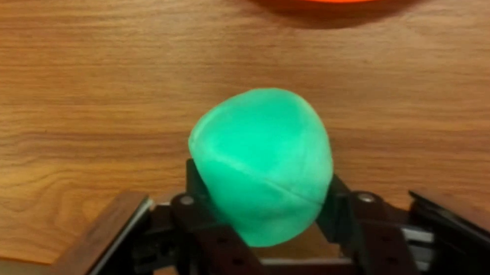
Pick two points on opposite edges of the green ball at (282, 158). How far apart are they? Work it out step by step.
True size ≈ 5.3 cm
Edges: (209, 193), (328, 136)
Size in the image = √((328 − 209)² + (193 − 136)²) = 132 px
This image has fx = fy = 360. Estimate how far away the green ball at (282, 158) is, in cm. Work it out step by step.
Distance from the camera = focal length × true size / size in the image = 360 × 5.3 / 132 = 14.5 cm
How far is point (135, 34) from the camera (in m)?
0.209
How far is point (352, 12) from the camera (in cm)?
18.6
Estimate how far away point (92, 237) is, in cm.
10.4
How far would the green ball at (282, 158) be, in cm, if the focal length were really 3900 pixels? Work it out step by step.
Distance from the camera = focal length × true size / size in the image = 3900 × 5.3 / 132 = 156.6 cm
